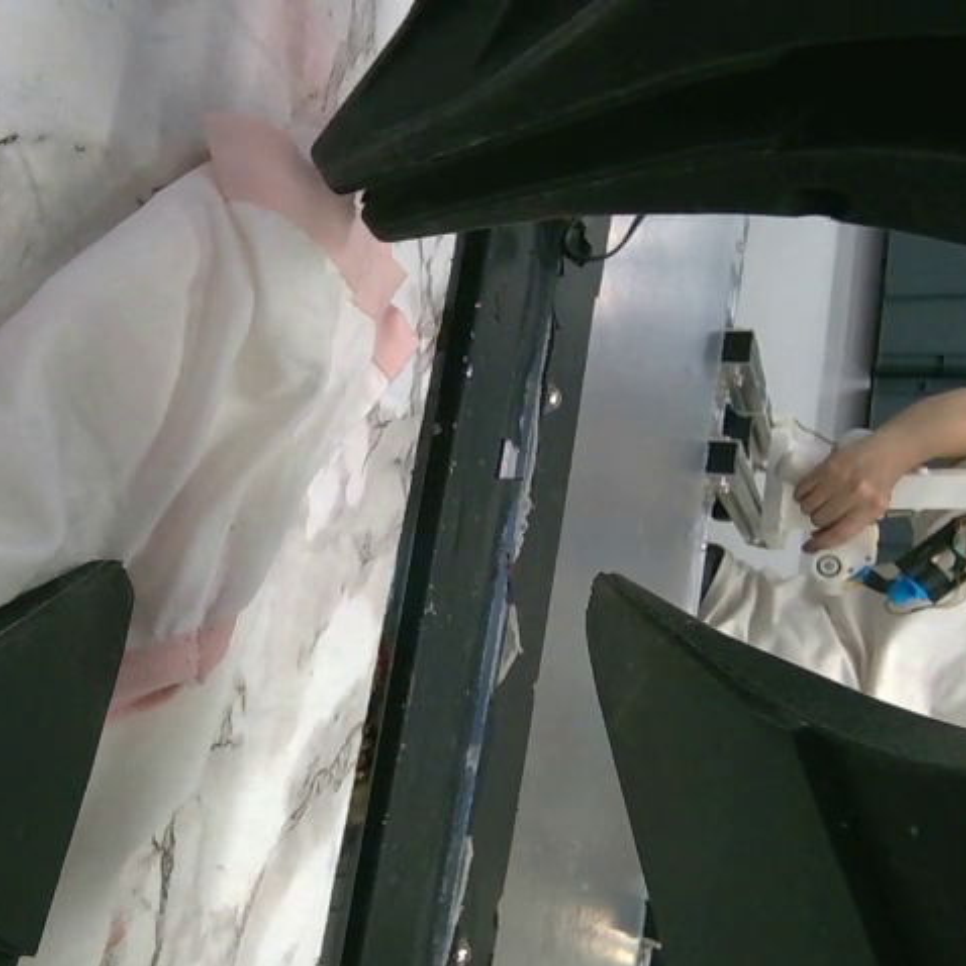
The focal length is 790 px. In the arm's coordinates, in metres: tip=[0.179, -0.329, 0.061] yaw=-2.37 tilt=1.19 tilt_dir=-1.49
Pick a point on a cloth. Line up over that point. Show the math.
Cloth: at (150, 419)
Spot straight below the gripper: (240, 580)
Offset right in the image ≈ -0.024 m
Offset up in the image ≈ 0.033 m
Image right, in the arm's axes = (cos(yaw), sin(yaw)) = (cos(-2.37), sin(-2.37)) = (-0.717, -0.697)
Image up, in the arm's axes = (-sin(yaw), cos(yaw)) = (0.697, -0.717)
Move = offset right * image right + offset up * image up = -0.024 * (-0.717, -0.697) + 0.033 * (0.697, -0.717) = (0.040, -0.007) m
New position = tip + move = (0.179, -0.329) + (0.040, -0.007) = (0.219, -0.336) m
Distance to move = sqrt(0.040^2 + (-0.007)^2) = 0.041 m
Lined up before moving (within 0.02 m)? 0.041 >= 0.02, so no
